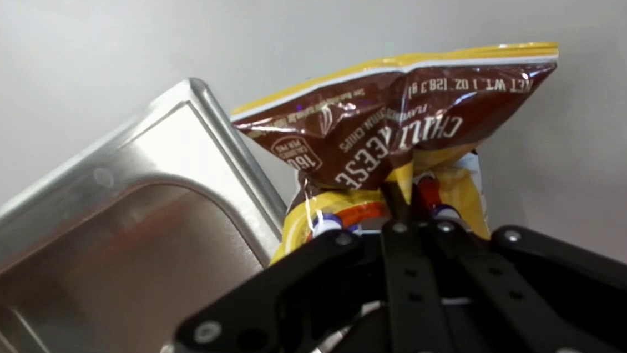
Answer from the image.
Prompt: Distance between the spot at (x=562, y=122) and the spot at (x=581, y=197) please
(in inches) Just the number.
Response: 1.6

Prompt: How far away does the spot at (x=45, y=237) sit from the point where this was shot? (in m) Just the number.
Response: 0.265

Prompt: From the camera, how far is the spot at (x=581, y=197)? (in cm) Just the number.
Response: 20.4

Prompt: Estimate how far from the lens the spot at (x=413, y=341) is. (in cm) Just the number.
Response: 7.4

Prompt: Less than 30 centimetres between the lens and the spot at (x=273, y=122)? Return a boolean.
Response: True

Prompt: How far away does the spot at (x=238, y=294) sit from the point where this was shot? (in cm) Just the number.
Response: 9.9

